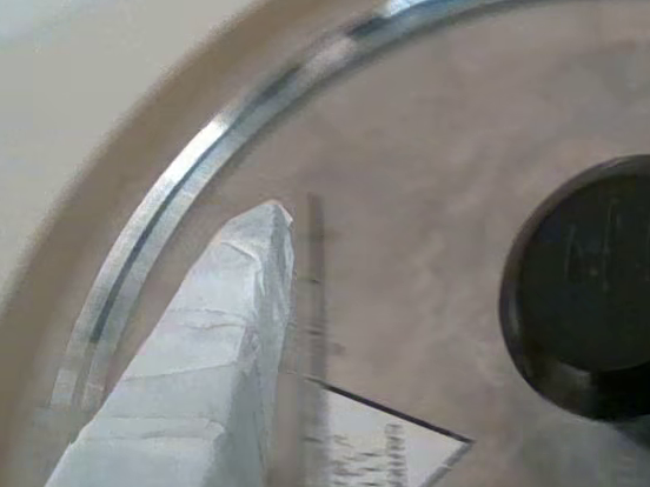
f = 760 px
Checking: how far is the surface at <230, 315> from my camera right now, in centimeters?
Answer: 10.0
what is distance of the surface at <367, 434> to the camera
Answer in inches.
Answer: 6.4
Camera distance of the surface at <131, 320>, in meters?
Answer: 0.208
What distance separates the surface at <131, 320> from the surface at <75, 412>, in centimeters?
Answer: 2.6
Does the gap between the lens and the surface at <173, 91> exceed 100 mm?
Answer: Yes.
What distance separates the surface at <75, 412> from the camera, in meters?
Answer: 0.199
